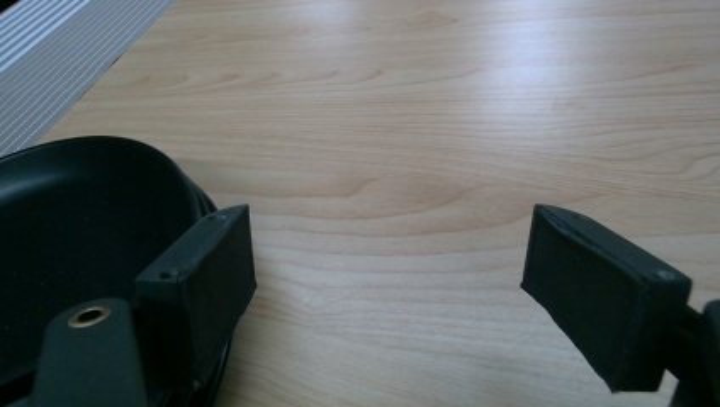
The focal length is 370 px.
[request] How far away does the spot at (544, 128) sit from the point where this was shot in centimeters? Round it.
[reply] 20
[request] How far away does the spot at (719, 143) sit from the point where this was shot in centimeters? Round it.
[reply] 17
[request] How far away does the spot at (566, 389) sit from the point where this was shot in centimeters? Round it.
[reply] 13
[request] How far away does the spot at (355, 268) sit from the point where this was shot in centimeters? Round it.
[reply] 17
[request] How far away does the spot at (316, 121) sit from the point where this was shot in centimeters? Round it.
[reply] 24
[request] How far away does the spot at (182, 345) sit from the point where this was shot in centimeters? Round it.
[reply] 7
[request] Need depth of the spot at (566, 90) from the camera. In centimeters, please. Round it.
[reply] 21
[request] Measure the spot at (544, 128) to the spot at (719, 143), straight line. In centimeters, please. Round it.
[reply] 7
